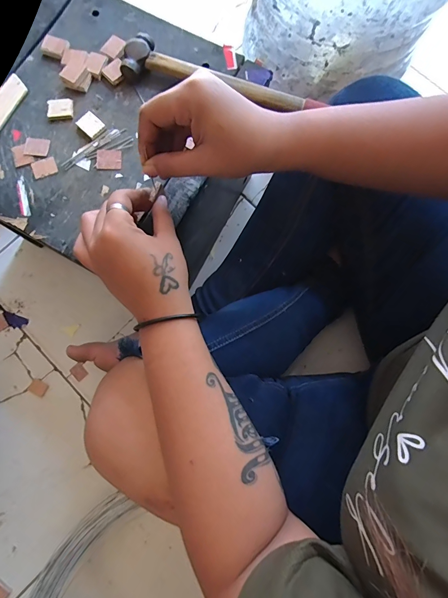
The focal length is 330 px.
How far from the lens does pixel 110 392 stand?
1.039 ft

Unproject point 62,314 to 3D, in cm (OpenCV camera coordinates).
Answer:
(-25.6, 2.4, 51.5)

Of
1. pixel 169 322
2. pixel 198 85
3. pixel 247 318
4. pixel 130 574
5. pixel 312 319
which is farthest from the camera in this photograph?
pixel 130 574

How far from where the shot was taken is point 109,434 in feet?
0.97

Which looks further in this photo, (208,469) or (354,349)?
(354,349)

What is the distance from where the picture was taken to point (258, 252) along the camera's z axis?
0.42 m

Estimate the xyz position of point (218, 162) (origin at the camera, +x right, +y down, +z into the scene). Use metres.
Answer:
(-0.004, -0.103, 0.245)

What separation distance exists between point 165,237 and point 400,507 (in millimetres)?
240

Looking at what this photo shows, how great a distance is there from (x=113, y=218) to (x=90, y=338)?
31.2 centimetres

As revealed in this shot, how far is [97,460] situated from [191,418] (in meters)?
0.14

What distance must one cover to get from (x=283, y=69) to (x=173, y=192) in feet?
0.84

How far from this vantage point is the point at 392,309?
1.304 feet

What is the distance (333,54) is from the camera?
0.38 metres

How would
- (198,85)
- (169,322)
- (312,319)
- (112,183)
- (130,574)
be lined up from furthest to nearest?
1. (130,574)
2. (312,319)
3. (112,183)
4. (169,322)
5. (198,85)

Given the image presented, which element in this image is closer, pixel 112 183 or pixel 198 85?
pixel 198 85

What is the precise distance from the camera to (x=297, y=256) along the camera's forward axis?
0.41m

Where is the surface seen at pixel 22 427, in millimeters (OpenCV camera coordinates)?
(-299, 190, 481)

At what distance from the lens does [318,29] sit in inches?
14.20

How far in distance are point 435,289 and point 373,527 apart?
0.903 ft

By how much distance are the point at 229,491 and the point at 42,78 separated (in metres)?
0.43

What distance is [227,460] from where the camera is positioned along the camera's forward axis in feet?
0.76

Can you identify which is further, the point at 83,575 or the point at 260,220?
the point at 83,575

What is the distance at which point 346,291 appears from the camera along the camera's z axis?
0.41m
